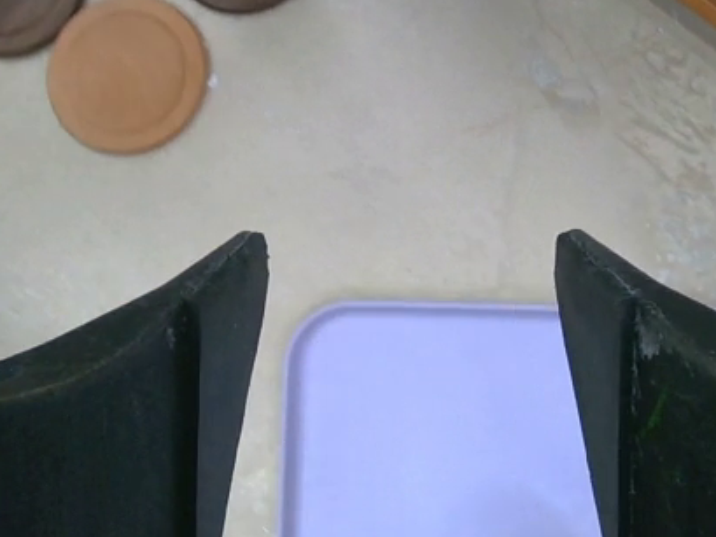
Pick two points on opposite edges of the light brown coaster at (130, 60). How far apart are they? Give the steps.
Real size: about 9.0 cm
Edge pixels: (48, 74), (207, 74)
Apparent size = 207 - 48 = 159 px
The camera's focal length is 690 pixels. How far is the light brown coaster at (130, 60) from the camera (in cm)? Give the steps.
Depth = focal length * real size / apparent size = 690 * 9.0 / 159 = 39.1 cm
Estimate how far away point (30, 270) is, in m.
0.376
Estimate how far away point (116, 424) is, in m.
0.075
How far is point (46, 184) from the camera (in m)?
0.381
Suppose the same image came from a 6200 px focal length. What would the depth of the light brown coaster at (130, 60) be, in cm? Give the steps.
Depth = focal length * real size / apparent size = 6200 * 9.0 / 159 = 350.9 cm
